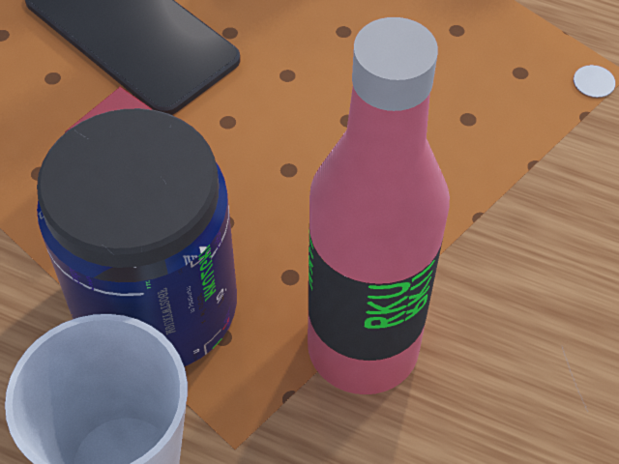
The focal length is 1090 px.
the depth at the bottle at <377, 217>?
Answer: 43.9 cm
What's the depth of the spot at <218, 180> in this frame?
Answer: 50.2 cm
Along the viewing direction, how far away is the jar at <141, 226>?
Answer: 47.9 cm
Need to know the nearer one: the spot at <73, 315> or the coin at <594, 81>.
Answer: The spot at <73, 315>
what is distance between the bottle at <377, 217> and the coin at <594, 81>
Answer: 29.9 cm
